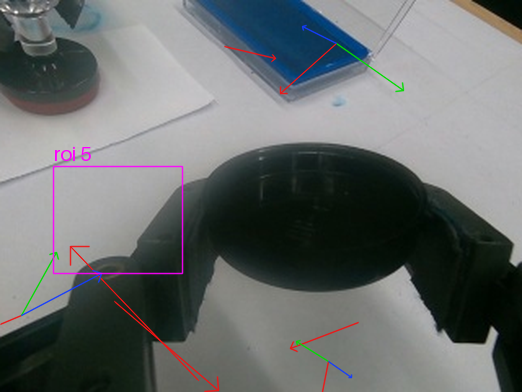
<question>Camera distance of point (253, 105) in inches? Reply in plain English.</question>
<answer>Point (253, 105) sits about 9.3 inches away.</answer>
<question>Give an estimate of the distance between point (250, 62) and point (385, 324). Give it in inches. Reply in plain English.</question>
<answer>Just about 7.7 inches.</answer>
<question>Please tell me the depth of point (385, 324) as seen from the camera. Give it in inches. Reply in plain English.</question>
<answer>Roughly 6.3 inches from the viewpoint.</answer>
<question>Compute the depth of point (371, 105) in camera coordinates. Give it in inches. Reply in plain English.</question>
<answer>Its depth is about 10.2 inches.</answer>
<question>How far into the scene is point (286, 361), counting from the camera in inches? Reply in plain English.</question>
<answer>Around 5.7 inches.</answer>
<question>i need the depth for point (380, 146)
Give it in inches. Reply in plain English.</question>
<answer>Maybe 9.2 inches.</answer>
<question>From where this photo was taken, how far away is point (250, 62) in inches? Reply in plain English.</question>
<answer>Looks like 10.2 inches.</answer>
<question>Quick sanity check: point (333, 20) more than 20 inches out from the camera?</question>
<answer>no</answer>
